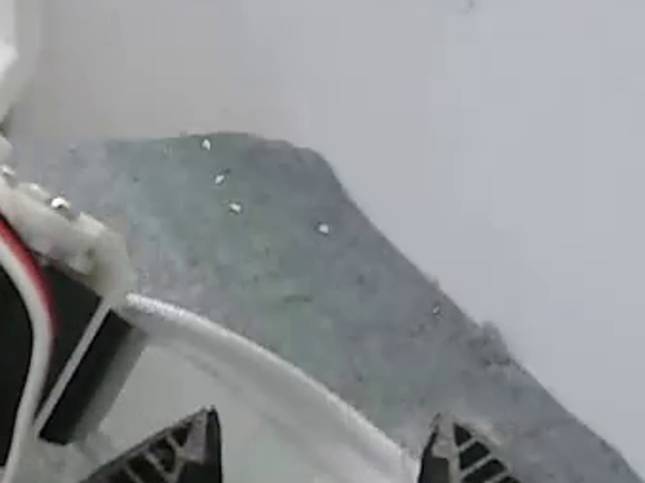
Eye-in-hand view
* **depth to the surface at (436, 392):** 0.492 m.
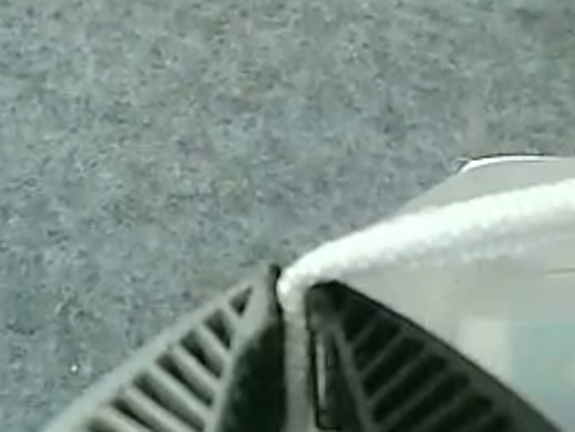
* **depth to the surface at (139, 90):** 0.337 m.
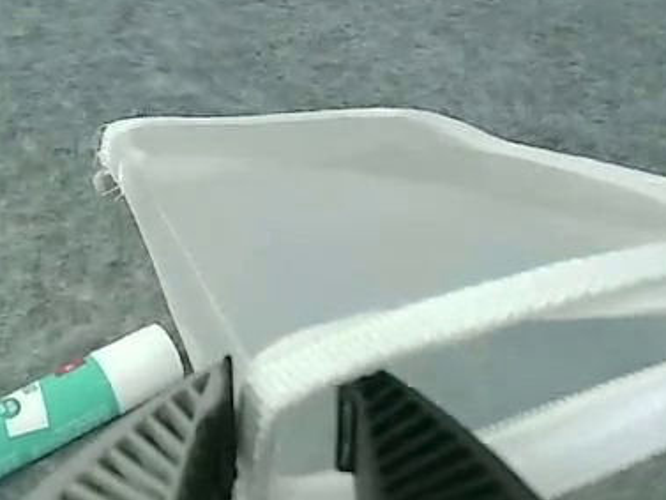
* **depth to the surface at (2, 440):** 0.218 m.
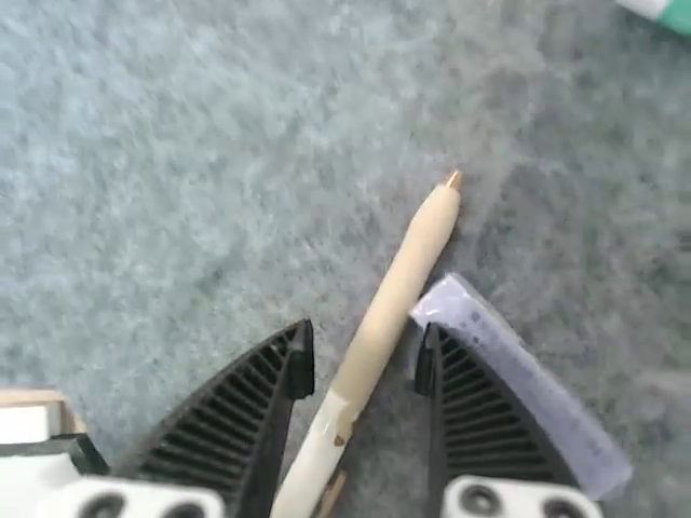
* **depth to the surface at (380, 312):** 0.133 m.
